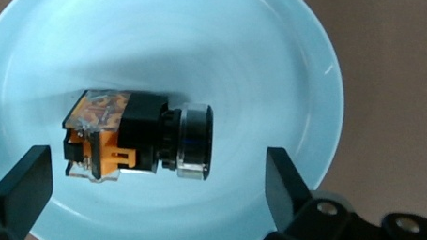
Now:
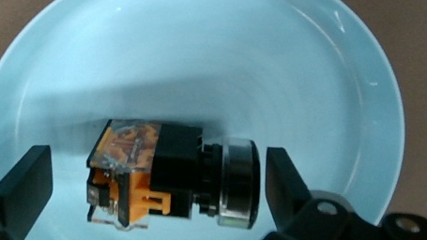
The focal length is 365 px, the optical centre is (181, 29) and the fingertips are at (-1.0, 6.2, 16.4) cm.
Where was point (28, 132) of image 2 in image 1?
[13, 103]
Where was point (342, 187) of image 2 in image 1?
[294, 148]
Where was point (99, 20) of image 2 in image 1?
[73, 1]
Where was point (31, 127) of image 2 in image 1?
[16, 99]
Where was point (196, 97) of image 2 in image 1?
[163, 69]
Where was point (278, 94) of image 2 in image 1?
[235, 66]
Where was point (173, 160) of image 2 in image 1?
[138, 122]
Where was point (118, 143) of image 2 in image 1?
[92, 109]
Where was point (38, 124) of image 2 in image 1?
[21, 96]
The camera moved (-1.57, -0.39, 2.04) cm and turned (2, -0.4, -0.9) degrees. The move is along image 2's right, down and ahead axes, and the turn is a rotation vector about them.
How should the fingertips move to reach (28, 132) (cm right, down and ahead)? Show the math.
Match in image 1: (13, 103)
Lens distortion: small
Without the rotation = (13, 103) rotated by (-2, 0.4, 0.9) degrees = (14, 113)
Shift in y = 113 − 132 = -19 px
Pixels from centre = 113 − 29 = 84 px
Depth = (focal length × move down − pixels from centre × move ahead) ÷ shift = (365 × (-0.39) − 84 × 2.04) ÷ (-19) = (-142.35 − 171.36) ÷ (-19) = -313.71 ÷ (-19) = 16.5 cm
Right of the camera = (x − centre x) × depth ÷ focal length = (28 − 181) × 16.5 ÷ 365 = -6.9 cm
Down from the camera = (y − centre y) × depth ÷ focal length = (132 − 29) × 16.5 ÷ 365 = 4.7 cm
From the fingertips = (right, down, depth) − fingertips = (-6.9, 4.7, 16.5) − (-1.0, 6.2, 16.4) = (-5.9, -1.5, 0.1) cm
Would closing now pinch that exact spot? no
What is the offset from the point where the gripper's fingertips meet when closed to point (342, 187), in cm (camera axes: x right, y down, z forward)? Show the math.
Match in image 1: (294, 148)
Lens distortion: small
Without the rotation = (294, 148) rotated by (-2, 0.4, 0.9) degrees = (296, 164)
Shift in x = 296 − 342 = -46 px
Pixels from centre = 296 − 181 = 115 px
Depth = (focal length × move right − pixels from centre × move ahead) ÷ shift = (365 × (-1.57) − 115 × 2.04) ÷ (-46) = (-573.05 − 234.6) ÷ (-46) = -807.65 ÷ (-46) = 17.6 cm
Right of the camera = (x − centre x) × depth ÷ focal length = (342 − 181) × 17.6 ÷ 365 = 7.8 cm
Down from the camera = (y − centre y) × depth ÷ focal length = (187 − 29) × 17.6 ÷ 365 = 7.6 cm
From the fingertips = (right, down, depth) − fingertips = (7.8, 7.6, 17.6) − (-1.0, 6.2, 16.4) = (8.8, 1.4, 1.2) cm
Would closing now pinch that exact spot? no
